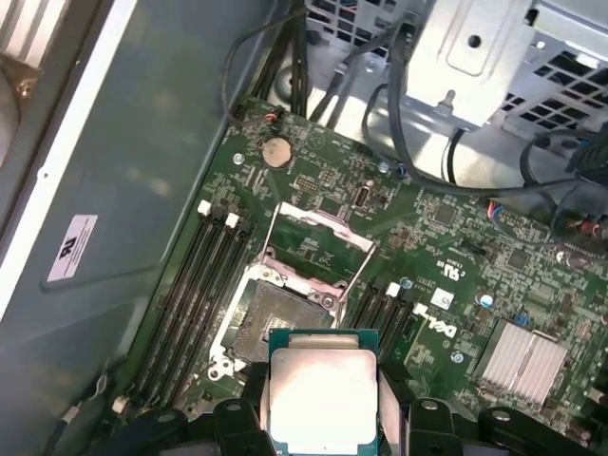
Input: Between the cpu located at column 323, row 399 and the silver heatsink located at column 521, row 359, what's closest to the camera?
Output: The cpu
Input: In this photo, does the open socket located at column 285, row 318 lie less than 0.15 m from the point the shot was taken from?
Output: No
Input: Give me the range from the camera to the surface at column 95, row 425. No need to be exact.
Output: 27 cm
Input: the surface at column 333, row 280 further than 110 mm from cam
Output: Yes
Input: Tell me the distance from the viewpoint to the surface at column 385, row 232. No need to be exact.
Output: 26 cm
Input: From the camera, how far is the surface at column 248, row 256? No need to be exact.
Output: 27 cm
